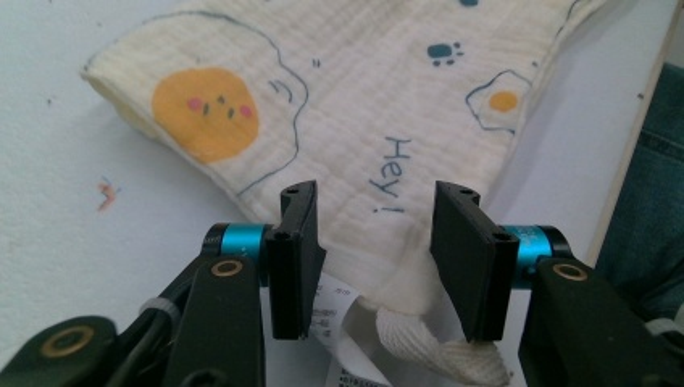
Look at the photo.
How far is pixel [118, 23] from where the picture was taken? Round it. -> 6 in.
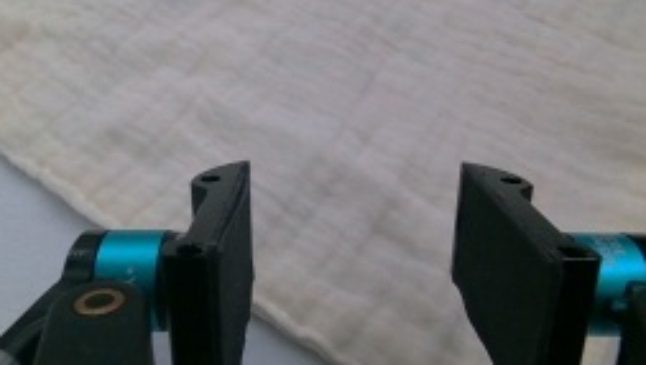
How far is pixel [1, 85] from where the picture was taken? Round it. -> 7 in.
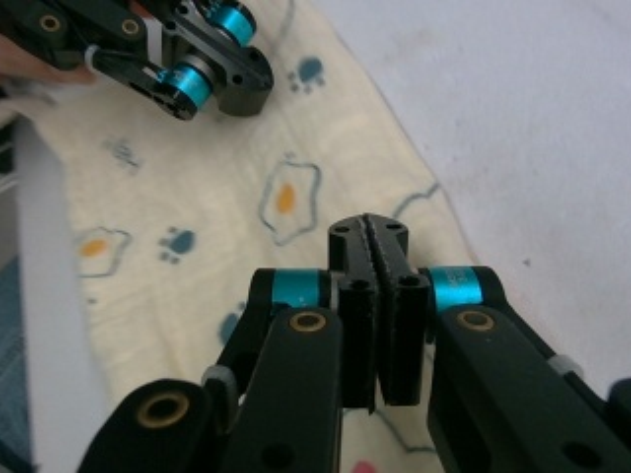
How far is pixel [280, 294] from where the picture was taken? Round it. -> 3 in.
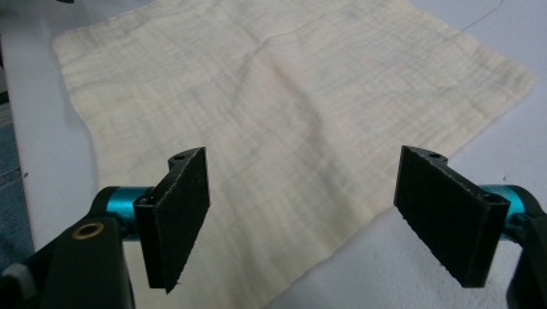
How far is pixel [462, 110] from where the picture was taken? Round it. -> 7 in.
